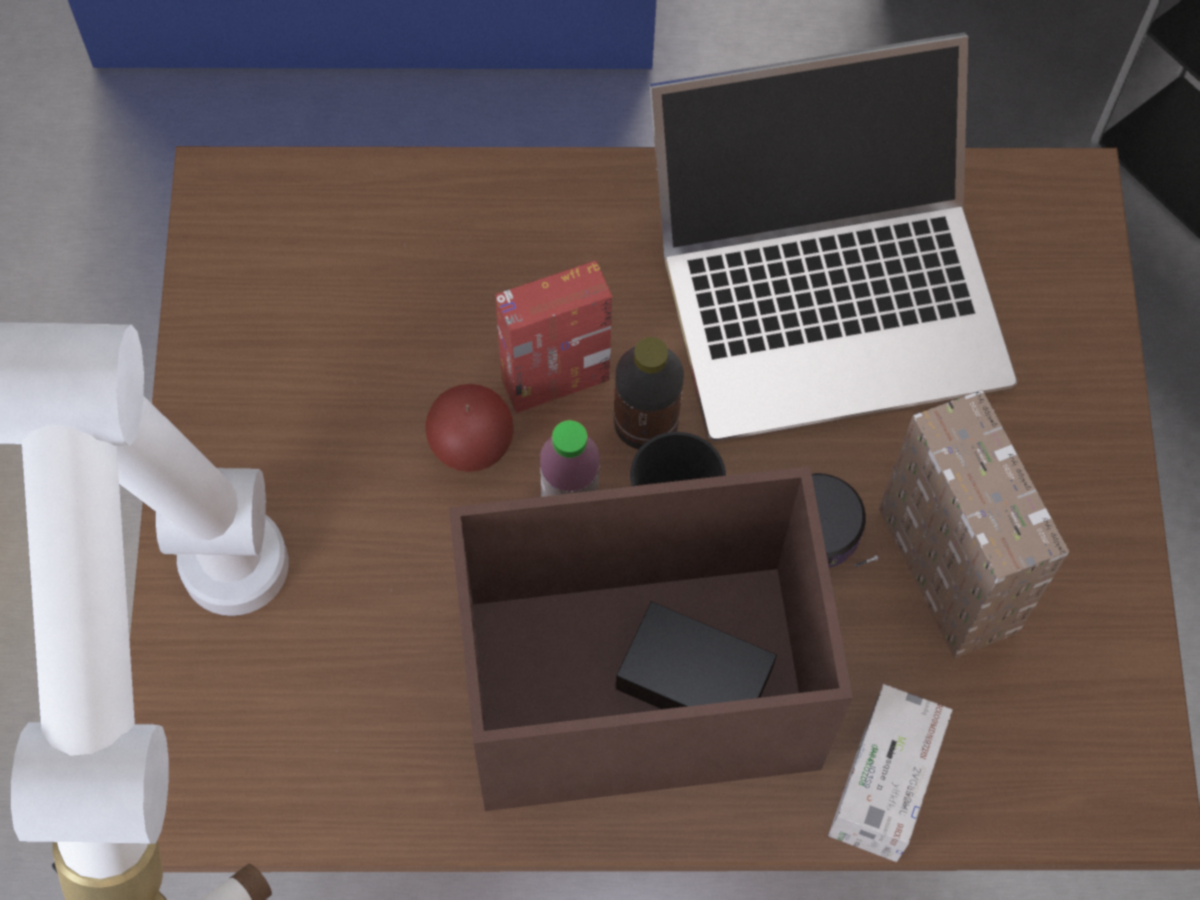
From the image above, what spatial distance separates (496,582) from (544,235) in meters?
0.392

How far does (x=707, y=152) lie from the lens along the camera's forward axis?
1.930 meters

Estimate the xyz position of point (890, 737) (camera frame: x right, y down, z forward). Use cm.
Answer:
(24.9, 24.6, 173.6)

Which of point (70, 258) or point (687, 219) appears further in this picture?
point (70, 258)

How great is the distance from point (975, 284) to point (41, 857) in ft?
4.858

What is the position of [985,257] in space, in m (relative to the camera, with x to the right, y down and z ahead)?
(0.382, -0.191, 2.010)

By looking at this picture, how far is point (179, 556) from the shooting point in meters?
1.836

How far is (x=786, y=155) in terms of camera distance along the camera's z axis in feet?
6.389

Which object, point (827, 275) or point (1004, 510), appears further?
point (827, 275)

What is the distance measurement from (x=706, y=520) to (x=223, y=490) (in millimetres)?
408

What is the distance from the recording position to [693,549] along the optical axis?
179.5 centimetres

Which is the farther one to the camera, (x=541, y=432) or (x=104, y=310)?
(x=104, y=310)

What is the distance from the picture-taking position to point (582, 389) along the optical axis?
194.4 cm

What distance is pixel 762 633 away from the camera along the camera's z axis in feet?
6.055

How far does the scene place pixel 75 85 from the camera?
3165 millimetres

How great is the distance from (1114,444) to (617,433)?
0.473m

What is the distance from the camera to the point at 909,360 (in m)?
1.949
